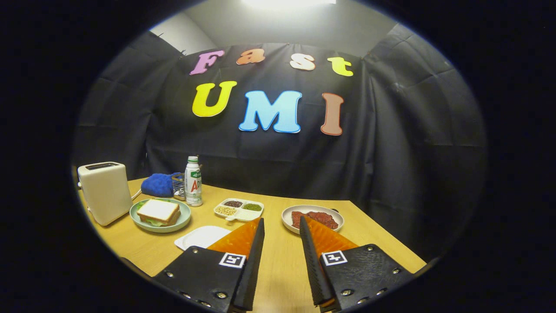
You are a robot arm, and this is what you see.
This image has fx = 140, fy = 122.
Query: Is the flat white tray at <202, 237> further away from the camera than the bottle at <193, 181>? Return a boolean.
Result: False
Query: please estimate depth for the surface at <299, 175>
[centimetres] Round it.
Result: Its depth is about 84 cm.
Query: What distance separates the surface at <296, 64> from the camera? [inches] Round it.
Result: Roughly 31 in.
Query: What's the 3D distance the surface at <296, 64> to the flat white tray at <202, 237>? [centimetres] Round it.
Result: Looks like 119 cm.
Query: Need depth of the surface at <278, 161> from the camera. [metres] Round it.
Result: The depth is 0.82 m.
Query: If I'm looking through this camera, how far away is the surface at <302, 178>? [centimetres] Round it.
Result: Maybe 84 cm.
